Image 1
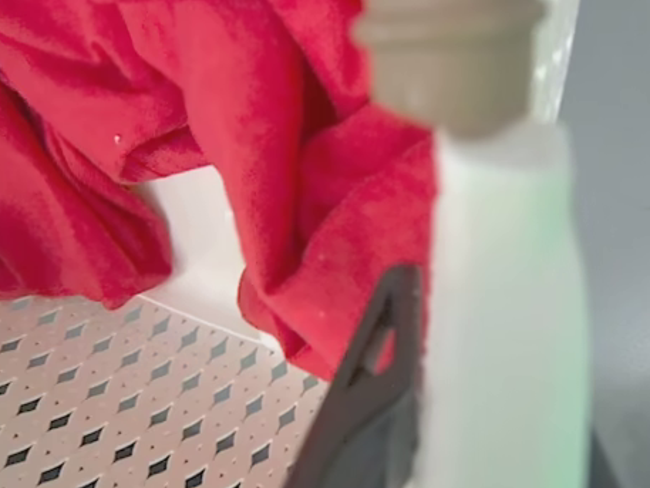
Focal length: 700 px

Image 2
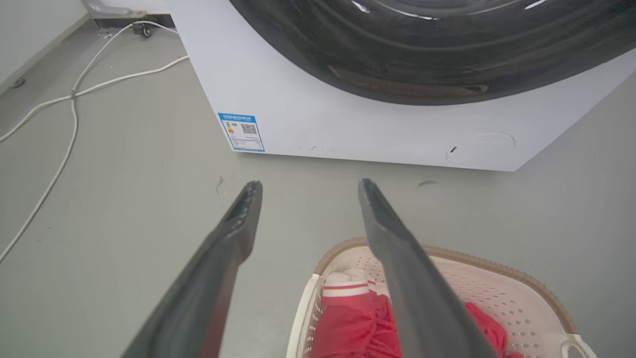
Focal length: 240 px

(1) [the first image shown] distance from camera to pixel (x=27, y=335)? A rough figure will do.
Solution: 272 millimetres from the camera.
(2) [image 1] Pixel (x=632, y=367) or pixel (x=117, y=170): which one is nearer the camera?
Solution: Pixel (x=117, y=170) sits closer.
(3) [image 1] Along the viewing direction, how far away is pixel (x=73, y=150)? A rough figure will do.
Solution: I'd estimate 266 millimetres.
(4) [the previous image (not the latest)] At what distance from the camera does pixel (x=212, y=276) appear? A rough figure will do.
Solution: I'd say 286 millimetres.
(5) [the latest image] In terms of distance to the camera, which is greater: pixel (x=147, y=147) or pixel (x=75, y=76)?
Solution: Pixel (x=75, y=76), it's more distant.
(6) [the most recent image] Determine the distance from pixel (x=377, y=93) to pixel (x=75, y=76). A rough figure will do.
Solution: The distance is about 1096 millimetres.
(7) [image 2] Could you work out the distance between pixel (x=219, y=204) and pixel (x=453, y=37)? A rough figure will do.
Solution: Close to 506 millimetres.
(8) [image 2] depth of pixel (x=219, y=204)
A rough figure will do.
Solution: Close to 533 millimetres.
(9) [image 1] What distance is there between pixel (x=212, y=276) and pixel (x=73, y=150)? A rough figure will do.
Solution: About 68 millimetres apart.
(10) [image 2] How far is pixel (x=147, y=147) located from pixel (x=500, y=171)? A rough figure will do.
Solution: approx 881 millimetres
